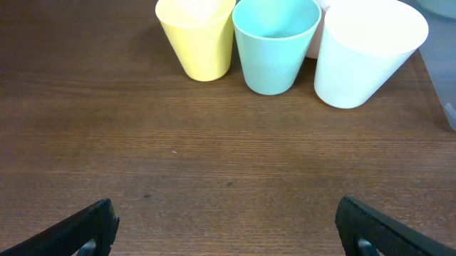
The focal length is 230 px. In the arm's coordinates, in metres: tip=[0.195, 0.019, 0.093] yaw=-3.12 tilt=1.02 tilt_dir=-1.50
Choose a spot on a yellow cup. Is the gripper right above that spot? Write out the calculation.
Yellow cup: pixel (194, 38)
Where the gripper would land: (237, 241)
Offset right in the picture ≈ -0.036 m
Offset up in the picture ≈ 0.165 m
Picture right, in the arm's axes = (cos(yaw), sin(yaw)) = (cos(-3.12), sin(-3.12)) = (-1.000, -0.022)
Picture up, in the arm's axes = (-sin(yaw), cos(yaw)) = (0.022, -1.000)
Move = offset right * picture right + offset up * picture up = -0.036 * (-1.000, -0.022) + 0.165 * (0.022, -1.000) = (0.040, -0.164) m
New position = tip + move = (0.195, 0.019) + (0.040, -0.164) = (0.235, -0.145) m
Length of the move = sqrt(0.040^2 + (-0.164)^2) = 0.169 m
Lined up (within 0.02 m)? 0.169 >= 0.02, so no
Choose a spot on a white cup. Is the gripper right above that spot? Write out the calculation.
White cup: pixel (375, 30)
Where the gripper would land: (237, 241)
Offset right in the picture ≈ 0.122 m
Offset up in the picture ≈ 0.152 m
Picture right, in the arm's axes = (cos(yaw), sin(yaw)) = (cos(-3.12), sin(-3.12)) = (-1.000, -0.022)
Picture up, in the arm's axes = (-sin(yaw), cos(yaw)) = (0.022, -1.000)
Move = offset right * picture right + offset up * picture up = 0.122 * (-1.000, -0.022) + 0.152 * (0.022, -1.000) = (-0.119, -0.155) m
New position = tip + move = (0.195, 0.019) + (-0.119, -0.155) = (0.076, -0.136) m
Length of the move = sqrt((-0.119)^2 + (-0.155)^2) = 0.195 m
Lined up (within 0.02 m)? 0.195 >= 0.02, so no
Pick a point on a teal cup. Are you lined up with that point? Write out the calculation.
Teal cup: pixel (276, 23)
Where the gripper would land: (237, 241)
Offset right in the picture ≈ 0.045 m
Offset up in the picture ≈ 0.204 m
Picture right, in the arm's axes = (cos(yaw), sin(yaw)) = (cos(-3.12), sin(-3.12)) = (-1.000, -0.022)
Picture up, in the arm's axes = (-sin(yaw), cos(yaw)) = (0.022, -1.000)
Move = offset right * picture right + offset up * picture up = 0.045 * (-1.000, -0.022) + 0.204 * (0.022, -1.000) = (-0.041, -0.205) m
New position = tip + move = (0.195, 0.019) + (-0.041, -0.205) = (0.154, -0.186) m
Length of the move = sqrt((-0.041)^2 + (-0.205)^2) = 0.209 m
Lined up (within 0.02 m)? 0.209 >= 0.02, so no
